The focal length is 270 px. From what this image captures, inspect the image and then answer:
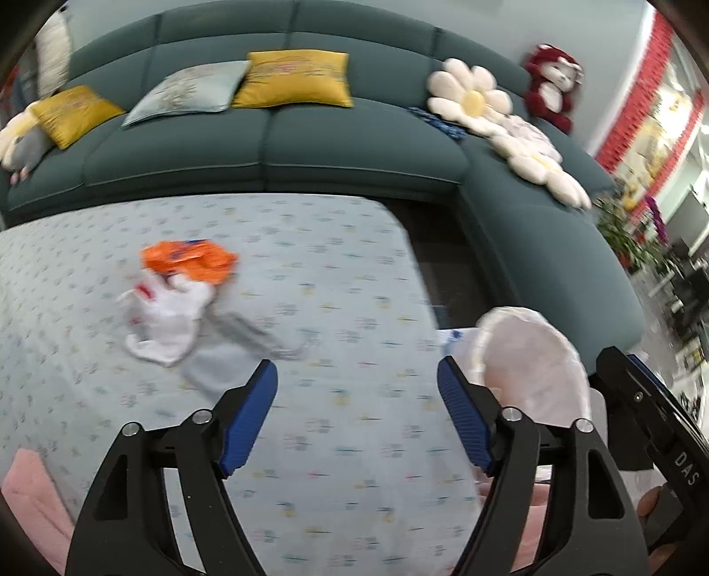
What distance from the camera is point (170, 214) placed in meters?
0.361

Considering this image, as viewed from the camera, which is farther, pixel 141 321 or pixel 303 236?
pixel 303 236

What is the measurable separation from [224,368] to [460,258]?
1.045 metres

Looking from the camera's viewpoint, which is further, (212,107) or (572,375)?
(212,107)

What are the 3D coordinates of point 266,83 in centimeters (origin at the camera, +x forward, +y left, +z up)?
(72.6, 31.4, 72.3)

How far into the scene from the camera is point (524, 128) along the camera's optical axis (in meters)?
1.079

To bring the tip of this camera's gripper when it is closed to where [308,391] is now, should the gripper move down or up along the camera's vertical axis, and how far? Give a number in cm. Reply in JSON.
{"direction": "down", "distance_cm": 7.1}

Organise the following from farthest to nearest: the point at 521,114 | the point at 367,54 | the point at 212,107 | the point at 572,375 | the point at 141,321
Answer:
the point at 521,114, the point at 367,54, the point at 212,107, the point at 572,375, the point at 141,321

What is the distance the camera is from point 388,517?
0.196 meters

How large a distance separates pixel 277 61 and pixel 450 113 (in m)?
0.796

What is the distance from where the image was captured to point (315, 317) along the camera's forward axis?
31.4 centimetres

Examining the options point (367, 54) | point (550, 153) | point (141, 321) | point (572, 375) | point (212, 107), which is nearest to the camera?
point (141, 321)

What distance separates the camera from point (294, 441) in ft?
0.750

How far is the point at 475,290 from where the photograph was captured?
1.013 m

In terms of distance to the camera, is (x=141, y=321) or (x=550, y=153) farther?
(x=550, y=153)

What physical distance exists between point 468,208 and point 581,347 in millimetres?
563

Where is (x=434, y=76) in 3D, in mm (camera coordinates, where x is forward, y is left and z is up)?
(980, -378, 1016)

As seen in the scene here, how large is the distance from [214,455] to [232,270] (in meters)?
0.301

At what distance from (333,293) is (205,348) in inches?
6.55

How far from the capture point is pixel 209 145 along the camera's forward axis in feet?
2.103

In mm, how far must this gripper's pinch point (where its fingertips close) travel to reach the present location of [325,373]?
160

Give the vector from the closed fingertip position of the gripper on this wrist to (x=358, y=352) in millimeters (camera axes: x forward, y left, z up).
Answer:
(168, -4, -37)

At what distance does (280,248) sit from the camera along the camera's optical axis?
0.363 meters

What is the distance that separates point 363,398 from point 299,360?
0.079 meters

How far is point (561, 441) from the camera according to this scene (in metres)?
0.061

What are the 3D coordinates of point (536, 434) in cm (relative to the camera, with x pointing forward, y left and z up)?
(6.0, -5.4, -4.4)

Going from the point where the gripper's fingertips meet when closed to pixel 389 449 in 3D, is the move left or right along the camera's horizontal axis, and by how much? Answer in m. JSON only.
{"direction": "right", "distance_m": 0.034}
